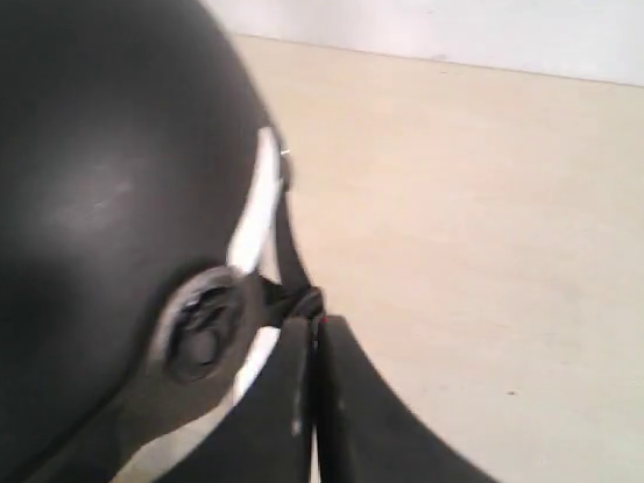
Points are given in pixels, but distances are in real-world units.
The direct distance between pixel (516, 376) and pixel (155, 384) works out to 0.359 m.
Out of pixel (118, 119) and pixel (516, 376), closest to the camera is pixel (118, 119).
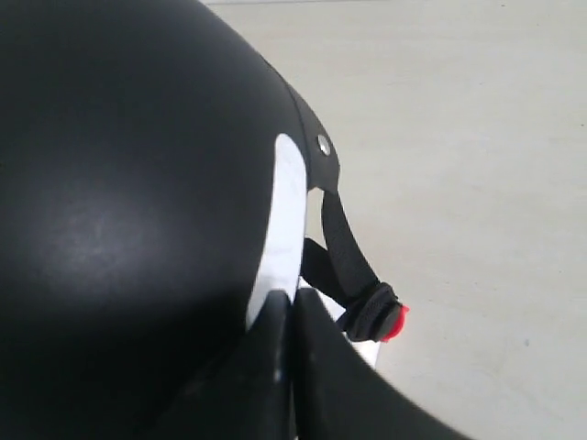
The direct distance between pixel (362, 419) and pixel (431, 255) works out to 0.380 m.
Out of pixel (430, 44) and pixel (431, 255), closest to the camera is pixel (431, 255).
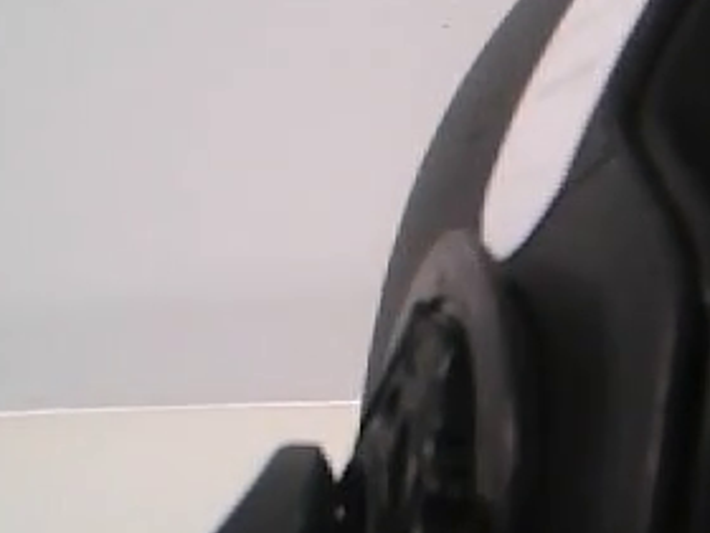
The direct distance between pixel (292, 293) and pixel (168, 384) works out to 0.267 m.
Out of pixel (39, 31) and pixel (67, 483), closest to the camera is pixel (39, 31).
